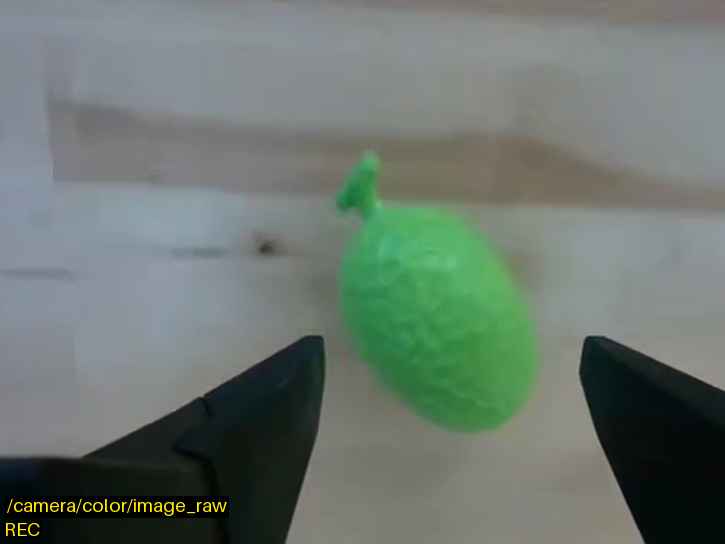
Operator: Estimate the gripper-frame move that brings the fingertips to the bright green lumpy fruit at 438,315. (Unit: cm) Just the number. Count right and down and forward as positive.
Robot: (-0.5, -0.2, 2.2)
